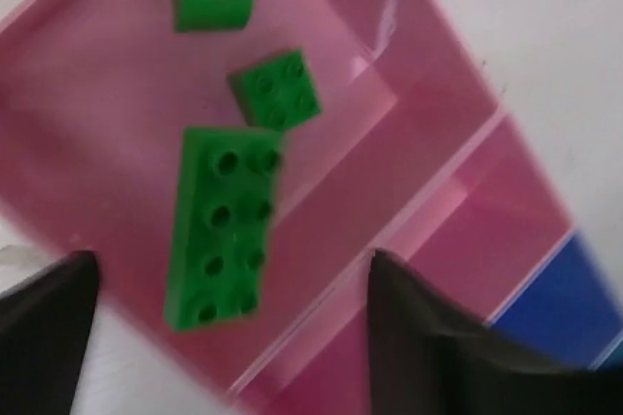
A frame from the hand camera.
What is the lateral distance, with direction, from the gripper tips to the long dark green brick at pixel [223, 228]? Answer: 0.3 cm to the right.
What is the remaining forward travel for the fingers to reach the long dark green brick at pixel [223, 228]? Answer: About 1.5 cm.
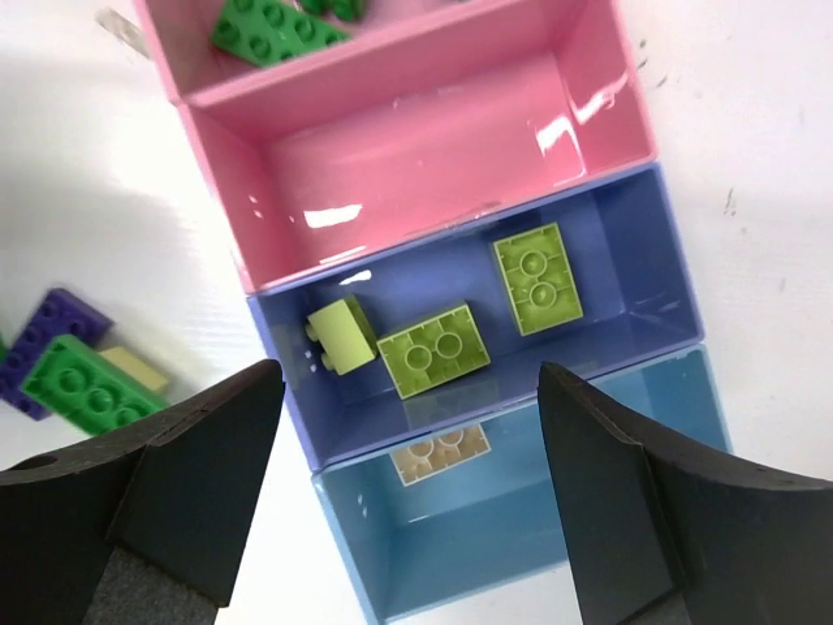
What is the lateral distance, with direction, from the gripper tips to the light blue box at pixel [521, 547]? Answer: 4.8 cm to the right.
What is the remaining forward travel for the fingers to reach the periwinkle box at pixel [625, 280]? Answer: About 9.6 cm.
